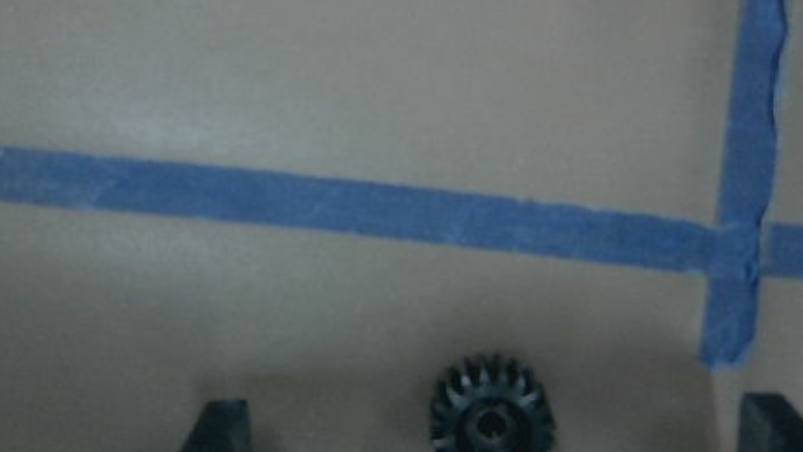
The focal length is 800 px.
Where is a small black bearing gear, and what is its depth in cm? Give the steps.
Position in the image: (488, 409)
Endpoints: (431, 424), (554, 424)
Apparent span = 554 − 431 = 123 px
True span ≈ 2.2 cm
Depth = focal length × true span ÷ apparent span = 800 × 2.2 ÷ 123 = 14.3 cm
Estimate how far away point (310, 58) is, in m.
0.147
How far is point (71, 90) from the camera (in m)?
0.147
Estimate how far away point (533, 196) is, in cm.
14.8
